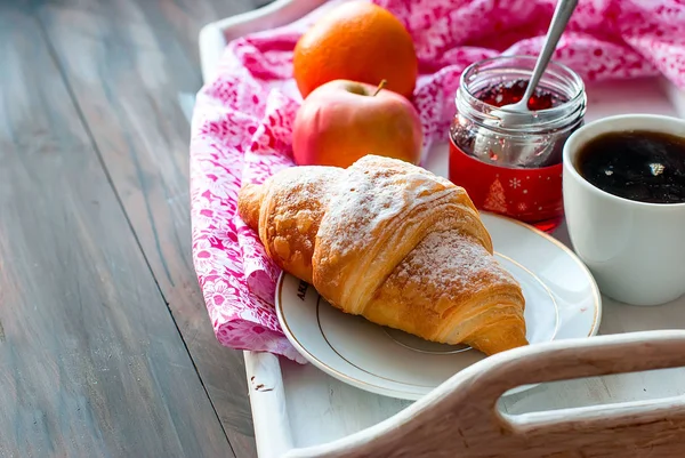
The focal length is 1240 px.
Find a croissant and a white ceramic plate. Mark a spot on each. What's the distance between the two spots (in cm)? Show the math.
Croissant: at (389, 250), depth ≈ 59.8 cm
White ceramic plate: at (438, 362), depth ≈ 60.5 cm
Difference across the image ≈ 6.0 cm
Depth difference = 60.5 − 59.8 = 0.7 cm
Distance = √(difference across the image² + depth difference²) = √(6.0² + 0.7²) = 6.0 cm
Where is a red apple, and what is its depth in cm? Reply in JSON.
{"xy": [355, 126], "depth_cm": 72.2}
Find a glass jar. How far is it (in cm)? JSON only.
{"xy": [514, 145], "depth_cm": 69.3}
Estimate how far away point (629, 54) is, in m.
0.83
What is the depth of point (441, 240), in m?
0.61
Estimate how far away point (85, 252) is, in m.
0.80
